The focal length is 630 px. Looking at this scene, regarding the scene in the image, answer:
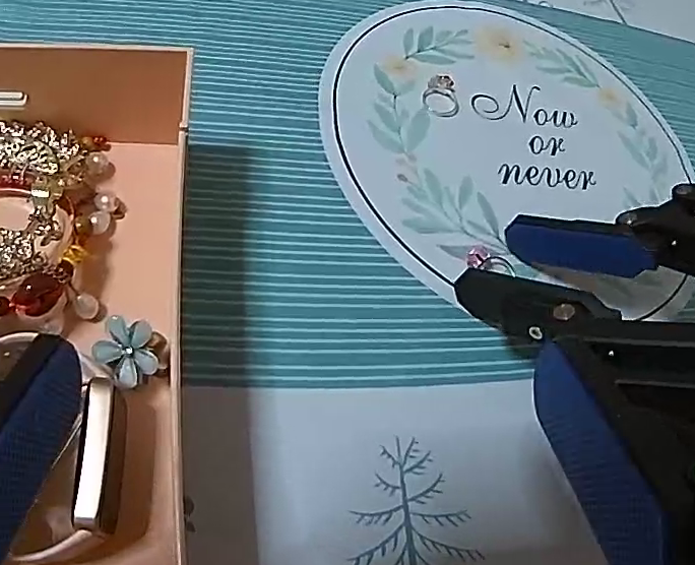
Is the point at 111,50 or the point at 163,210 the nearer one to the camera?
the point at 111,50

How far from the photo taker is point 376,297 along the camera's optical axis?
8.54 inches

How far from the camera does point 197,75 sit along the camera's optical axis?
0.247 meters

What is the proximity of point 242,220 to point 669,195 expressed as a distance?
0.689 ft

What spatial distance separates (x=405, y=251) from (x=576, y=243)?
0.063 m

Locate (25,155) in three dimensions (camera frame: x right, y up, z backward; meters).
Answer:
(-0.111, 0.041, -0.193)

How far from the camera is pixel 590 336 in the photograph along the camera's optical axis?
6.43 inches

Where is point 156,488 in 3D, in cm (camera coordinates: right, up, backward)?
(-5.3, -6.0, -16.6)

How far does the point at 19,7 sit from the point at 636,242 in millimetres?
280

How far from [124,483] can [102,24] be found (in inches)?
7.85

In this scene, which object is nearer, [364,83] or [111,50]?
[111,50]

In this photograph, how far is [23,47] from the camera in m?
0.171

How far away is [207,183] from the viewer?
22.3 centimetres

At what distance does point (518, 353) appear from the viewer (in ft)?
0.720

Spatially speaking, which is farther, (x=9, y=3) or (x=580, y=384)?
(x=9, y=3)

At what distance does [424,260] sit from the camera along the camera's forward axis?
0.229 meters

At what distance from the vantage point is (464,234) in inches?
9.43
